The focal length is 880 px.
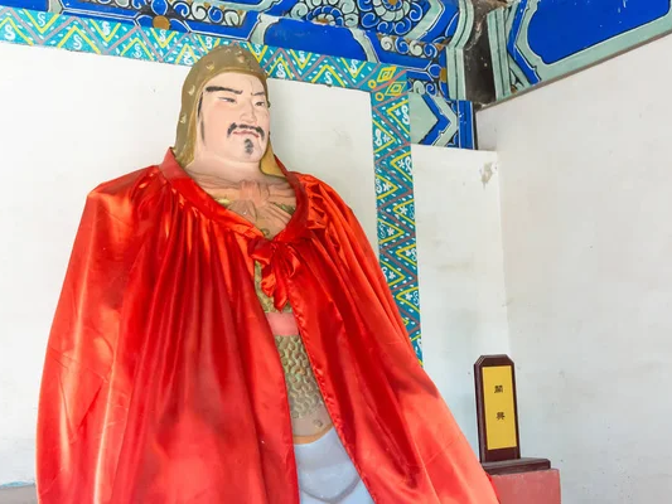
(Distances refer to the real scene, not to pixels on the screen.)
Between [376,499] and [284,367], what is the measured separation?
1.01ft

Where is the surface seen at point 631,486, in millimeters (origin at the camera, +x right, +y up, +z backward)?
(865, -690, -2568)

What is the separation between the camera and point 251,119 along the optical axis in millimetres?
1945

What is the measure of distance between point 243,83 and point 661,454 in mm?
1558

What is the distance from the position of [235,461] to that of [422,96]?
1.94 m

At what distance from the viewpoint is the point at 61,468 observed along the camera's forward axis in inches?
62.5

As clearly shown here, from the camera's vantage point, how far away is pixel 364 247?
2.01 metres

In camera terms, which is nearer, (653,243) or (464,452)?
(464,452)

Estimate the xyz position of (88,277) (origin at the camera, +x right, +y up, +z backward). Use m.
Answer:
(-0.47, -0.05, -1.69)

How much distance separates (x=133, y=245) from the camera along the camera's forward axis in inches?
68.9

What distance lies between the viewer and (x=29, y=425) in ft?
7.05

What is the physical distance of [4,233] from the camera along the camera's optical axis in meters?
2.19

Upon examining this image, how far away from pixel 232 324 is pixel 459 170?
1.60m

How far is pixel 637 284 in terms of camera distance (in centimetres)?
256

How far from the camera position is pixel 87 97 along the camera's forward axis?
2318 millimetres

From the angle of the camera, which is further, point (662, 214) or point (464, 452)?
point (662, 214)

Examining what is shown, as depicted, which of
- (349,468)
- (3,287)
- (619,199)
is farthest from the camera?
(619,199)

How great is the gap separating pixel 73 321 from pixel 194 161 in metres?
0.47

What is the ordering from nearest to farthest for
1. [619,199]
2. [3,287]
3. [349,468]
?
[349,468] → [3,287] → [619,199]

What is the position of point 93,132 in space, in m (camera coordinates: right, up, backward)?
(-0.63, 0.31, -2.31)

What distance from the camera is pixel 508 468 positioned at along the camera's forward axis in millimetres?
2136

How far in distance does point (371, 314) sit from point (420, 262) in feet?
3.73

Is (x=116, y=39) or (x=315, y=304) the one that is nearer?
(x=315, y=304)
